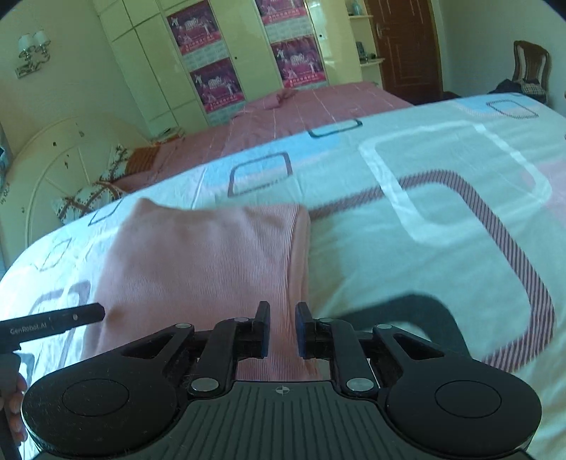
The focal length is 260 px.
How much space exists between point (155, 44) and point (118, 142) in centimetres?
98.5

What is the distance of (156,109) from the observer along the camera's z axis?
6.868ft

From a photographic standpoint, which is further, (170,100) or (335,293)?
(170,100)

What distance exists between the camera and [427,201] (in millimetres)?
268

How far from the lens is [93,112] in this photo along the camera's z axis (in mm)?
1409

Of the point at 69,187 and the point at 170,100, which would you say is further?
the point at 170,100

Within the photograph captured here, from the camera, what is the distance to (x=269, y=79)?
6.605ft

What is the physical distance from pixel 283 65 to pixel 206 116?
0.84m

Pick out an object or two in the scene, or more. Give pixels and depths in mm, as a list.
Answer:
- wardrobe (247, 53): 1829 mm

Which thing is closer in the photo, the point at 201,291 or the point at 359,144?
the point at 201,291

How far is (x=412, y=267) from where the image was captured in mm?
221

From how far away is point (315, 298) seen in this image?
0.764 feet

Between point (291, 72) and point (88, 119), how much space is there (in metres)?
1.71

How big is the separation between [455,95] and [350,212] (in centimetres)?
325.6

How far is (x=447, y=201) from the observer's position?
0.26m

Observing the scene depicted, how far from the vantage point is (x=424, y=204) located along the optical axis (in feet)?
0.87

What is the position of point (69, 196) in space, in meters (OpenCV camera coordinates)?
(-1.257, -0.284, 1.159)

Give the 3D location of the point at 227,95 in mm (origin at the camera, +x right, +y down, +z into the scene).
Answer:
(-498, -1350, 2089)
